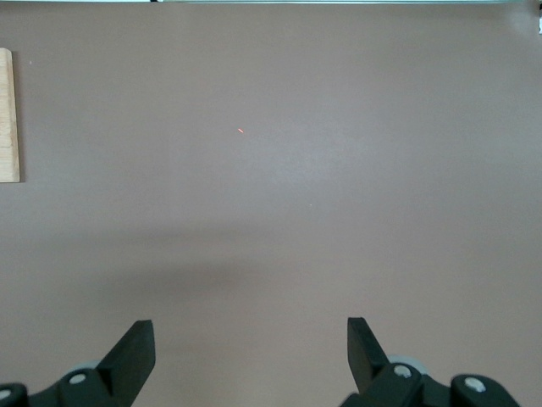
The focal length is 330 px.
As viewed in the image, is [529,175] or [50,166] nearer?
[50,166]

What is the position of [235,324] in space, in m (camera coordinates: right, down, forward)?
(-0.073, 0.234, 0.640)

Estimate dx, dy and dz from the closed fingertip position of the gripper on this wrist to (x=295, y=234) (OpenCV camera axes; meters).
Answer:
(0.055, -0.002, 0.473)

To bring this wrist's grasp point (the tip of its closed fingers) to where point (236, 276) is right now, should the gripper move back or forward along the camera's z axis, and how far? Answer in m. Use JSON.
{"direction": "forward", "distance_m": 0.471}

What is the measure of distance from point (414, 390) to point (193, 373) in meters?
0.643

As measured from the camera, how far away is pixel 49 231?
2.009ft

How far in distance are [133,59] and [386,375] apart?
0.664m

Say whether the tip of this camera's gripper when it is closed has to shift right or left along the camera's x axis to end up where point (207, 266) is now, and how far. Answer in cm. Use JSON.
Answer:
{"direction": "left", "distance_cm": 11.5}

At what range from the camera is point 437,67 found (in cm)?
63.1

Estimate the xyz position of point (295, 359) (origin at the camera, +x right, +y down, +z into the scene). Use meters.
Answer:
(0.045, 0.309, 0.650)

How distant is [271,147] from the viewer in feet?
2.050

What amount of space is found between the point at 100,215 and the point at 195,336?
294 mm

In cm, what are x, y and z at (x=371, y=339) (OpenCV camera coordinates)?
(3.8, 5.2, 12.5)

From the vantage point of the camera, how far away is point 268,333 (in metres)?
0.645

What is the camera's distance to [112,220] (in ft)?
2.026

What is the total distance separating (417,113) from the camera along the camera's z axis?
0.634 meters

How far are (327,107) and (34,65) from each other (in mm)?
546

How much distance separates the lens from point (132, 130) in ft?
2.002

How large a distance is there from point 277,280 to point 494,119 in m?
0.533

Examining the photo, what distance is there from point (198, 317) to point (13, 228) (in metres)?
0.384

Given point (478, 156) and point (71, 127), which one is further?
point (478, 156)

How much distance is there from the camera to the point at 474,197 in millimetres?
649

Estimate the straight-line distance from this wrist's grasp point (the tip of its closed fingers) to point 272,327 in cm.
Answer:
51.4

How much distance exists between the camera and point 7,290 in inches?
24.20
